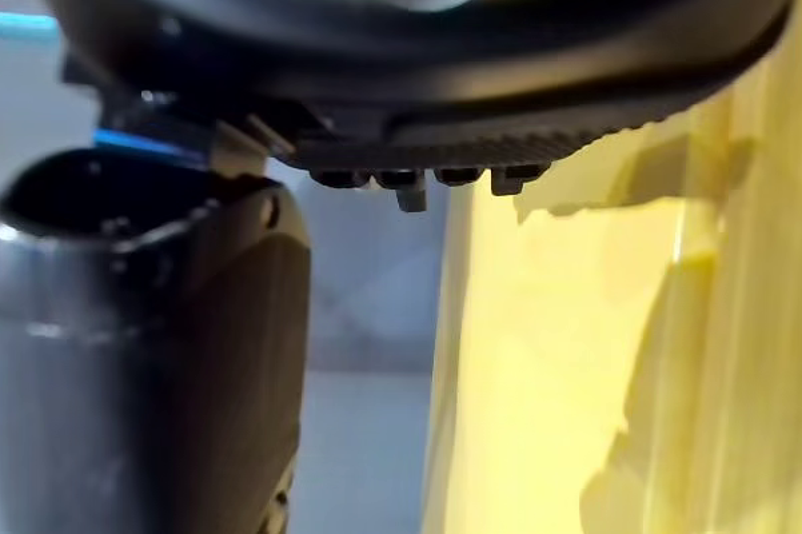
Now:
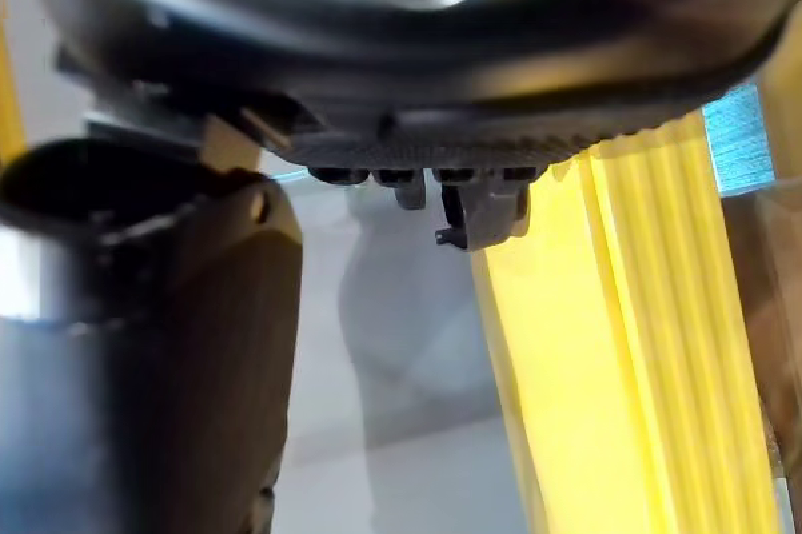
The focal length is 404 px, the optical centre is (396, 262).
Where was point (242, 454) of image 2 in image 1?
on the gripper
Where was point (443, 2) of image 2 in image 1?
moved
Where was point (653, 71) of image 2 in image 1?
on the gripper
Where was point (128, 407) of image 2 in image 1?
on the gripper
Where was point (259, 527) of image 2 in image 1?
on the gripper
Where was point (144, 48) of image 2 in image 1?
on the gripper
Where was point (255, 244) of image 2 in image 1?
on the gripper
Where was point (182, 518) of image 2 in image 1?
on the gripper
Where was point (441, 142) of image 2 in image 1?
on the gripper
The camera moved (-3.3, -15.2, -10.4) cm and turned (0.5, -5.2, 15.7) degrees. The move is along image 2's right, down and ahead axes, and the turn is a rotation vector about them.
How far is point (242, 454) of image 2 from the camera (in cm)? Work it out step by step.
Same point in image 1: it moves with the camera, so can't triangulate
Depth ≈ 6.2 cm
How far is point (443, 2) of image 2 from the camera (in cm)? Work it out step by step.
Same point in image 1: it moved, so can't triangulate
Depth ≈ 4.2 cm
